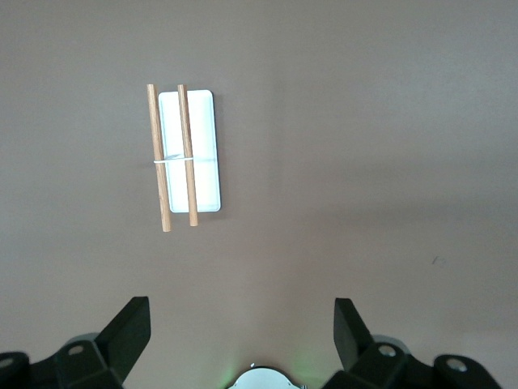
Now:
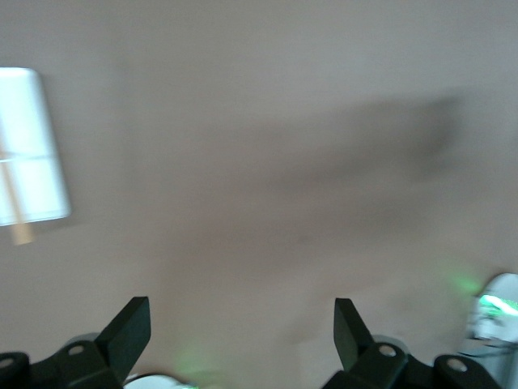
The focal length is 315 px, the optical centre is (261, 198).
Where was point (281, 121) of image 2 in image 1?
[420, 136]
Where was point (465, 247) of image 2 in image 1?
out of view
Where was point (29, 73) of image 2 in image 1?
[208, 94]
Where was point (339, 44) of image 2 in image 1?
[494, 54]
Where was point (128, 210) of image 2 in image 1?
[267, 210]
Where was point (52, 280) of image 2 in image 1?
[201, 264]
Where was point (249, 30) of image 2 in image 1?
[394, 48]
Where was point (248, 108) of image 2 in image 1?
[387, 122]
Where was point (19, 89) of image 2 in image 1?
[200, 106]
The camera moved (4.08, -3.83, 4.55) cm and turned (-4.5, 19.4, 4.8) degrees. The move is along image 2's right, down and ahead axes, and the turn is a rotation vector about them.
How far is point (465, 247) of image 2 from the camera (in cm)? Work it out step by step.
In image 1: out of view, so can't triangulate
Estimated depth ≈ 87.8 cm
